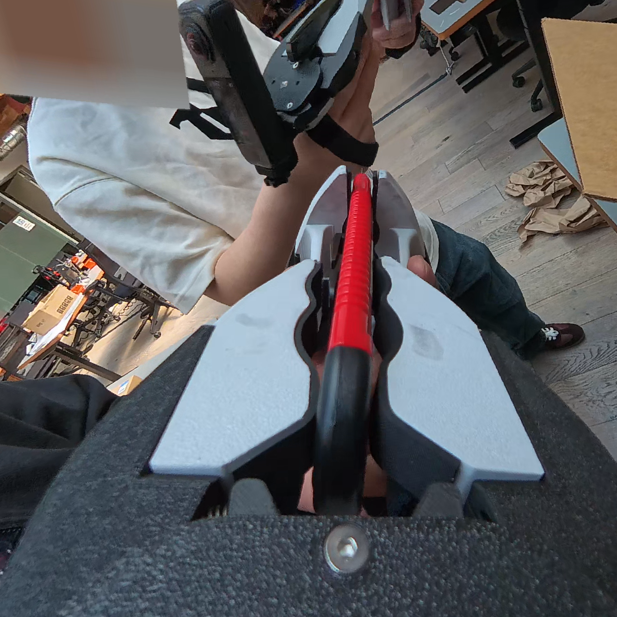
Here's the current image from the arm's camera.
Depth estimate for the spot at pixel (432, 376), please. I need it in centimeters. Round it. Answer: 8 centimeters
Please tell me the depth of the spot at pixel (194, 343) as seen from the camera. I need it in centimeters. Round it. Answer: 9 centimeters
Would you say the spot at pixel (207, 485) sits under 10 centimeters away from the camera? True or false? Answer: true
